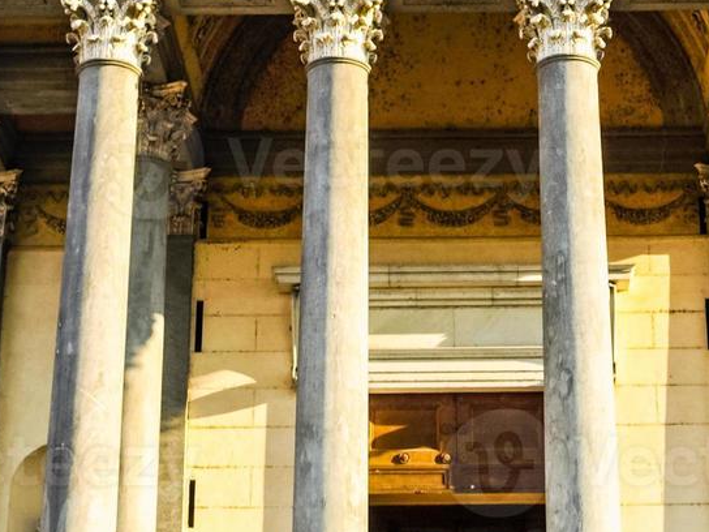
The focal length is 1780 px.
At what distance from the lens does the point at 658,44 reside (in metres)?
33.7

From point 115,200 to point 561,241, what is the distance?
21.1 ft

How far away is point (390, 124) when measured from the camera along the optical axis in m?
34.6

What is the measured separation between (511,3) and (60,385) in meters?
8.85

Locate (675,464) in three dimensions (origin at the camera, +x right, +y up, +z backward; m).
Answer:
(5.81, -3.60, -32.03)

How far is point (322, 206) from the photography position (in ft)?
83.6

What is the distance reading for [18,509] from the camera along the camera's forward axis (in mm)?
32798

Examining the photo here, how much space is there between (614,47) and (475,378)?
699 cm

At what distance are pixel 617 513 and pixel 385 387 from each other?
9.58 metres

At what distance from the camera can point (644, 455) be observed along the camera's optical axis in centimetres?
3212

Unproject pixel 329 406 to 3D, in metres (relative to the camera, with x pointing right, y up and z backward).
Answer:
(-0.34, -1.91, -24.48)

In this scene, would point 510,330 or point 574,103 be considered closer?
point 574,103

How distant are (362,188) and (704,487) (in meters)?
10.0

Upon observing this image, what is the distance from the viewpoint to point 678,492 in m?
31.8

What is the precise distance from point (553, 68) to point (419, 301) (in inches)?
325

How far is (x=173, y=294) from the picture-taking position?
1295 inches

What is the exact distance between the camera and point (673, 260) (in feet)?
109

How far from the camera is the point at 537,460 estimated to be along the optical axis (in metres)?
33.2

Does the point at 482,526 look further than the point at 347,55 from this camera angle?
Yes

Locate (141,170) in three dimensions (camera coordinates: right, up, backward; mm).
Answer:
(-3573, 1617, -30243)
